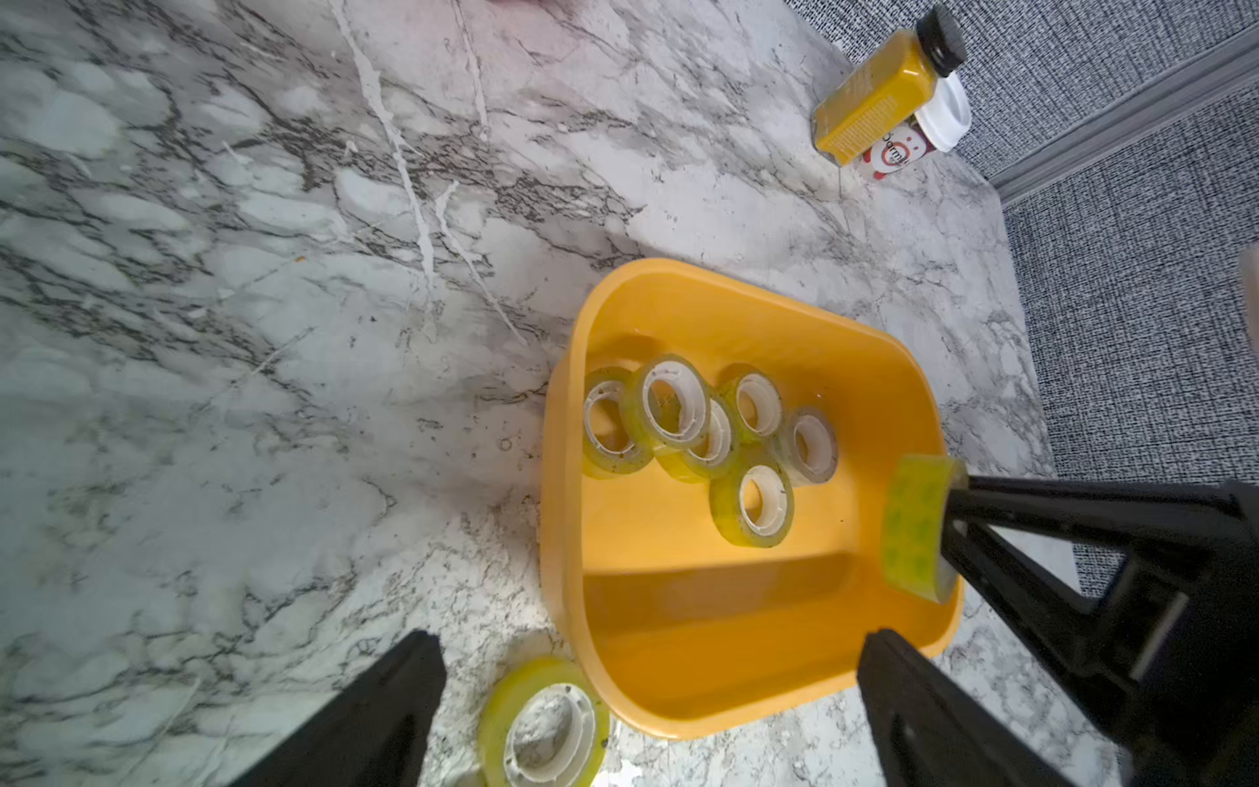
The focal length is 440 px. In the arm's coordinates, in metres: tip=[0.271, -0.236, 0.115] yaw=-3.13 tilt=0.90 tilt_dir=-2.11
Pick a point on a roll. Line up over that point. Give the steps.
Roll: pixel (614, 460)
Spot straight below the gripper: (570, 619)
Gap right in the image ~ 0.038 m
Gap up in the image ~ 0.051 m
Image right, in the arm's axes = (cos(yaw), sin(yaw)) = (cos(-3.13), sin(-3.13)) = (-1.000, -0.012)
Image up, in the arm's axes = (-sin(yaw), cos(yaw)) = (0.012, -1.000)
Move = gap right * image right + gap up * image up = 0.038 * (-1.000, -0.012) + 0.051 * (0.012, -1.000) = (-0.037, -0.051) m
New position = tip + move = (0.271, -0.236) + (-0.037, -0.051) = (0.234, -0.287) m
Distance to move = sqrt((-0.037)**2 + (-0.051)**2) = 0.063 m
Lined up before the move (within 0.02 m)? 0.063 >= 0.02, so no
